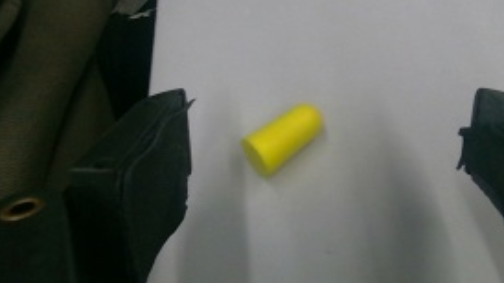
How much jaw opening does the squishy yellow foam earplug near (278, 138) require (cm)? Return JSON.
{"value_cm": 1.0}
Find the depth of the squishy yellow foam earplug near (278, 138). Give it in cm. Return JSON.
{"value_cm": 11.1}
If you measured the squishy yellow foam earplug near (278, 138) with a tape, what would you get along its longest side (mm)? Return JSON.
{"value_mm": 25}
